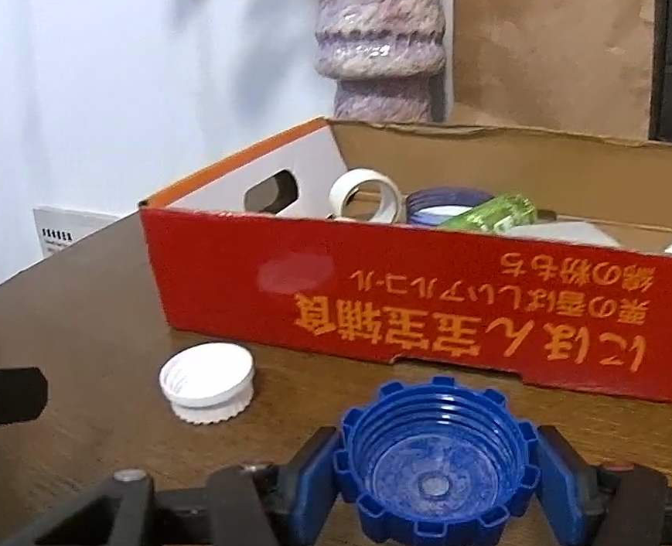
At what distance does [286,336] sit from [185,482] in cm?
9.4

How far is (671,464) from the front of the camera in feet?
0.597

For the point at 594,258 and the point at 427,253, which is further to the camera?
the point at 427,253

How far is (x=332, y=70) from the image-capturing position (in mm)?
544

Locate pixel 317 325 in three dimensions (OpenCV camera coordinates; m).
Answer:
(-0.009, 0.024, 0.266)

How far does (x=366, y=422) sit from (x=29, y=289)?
343mm

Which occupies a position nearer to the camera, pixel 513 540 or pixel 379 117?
pixel 513 540

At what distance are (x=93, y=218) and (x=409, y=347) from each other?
3.194 feet

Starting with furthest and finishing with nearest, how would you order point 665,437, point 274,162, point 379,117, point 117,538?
point 379,117 → point 274,162 → point 665,437 → point 117,538

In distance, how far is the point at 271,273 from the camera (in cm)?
26.3

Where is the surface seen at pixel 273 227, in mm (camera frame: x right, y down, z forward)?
(-28, -20, 249)

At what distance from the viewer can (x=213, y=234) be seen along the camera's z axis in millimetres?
266

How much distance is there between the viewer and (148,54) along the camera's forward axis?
84.2cm

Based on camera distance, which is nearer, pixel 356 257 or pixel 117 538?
pixel 117 538

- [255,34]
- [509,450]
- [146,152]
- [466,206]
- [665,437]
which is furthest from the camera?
[146,152]

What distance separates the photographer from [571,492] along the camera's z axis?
0.094m

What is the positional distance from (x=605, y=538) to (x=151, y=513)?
0.226 ft

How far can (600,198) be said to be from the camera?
40.0 cm

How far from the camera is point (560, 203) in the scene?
16.41 inches

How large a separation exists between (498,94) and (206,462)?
0.456m

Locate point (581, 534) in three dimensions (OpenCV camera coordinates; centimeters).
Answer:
(4.2, 4.6, 8.6)

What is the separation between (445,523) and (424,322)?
13.5cm

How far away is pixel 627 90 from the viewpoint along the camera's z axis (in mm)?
452
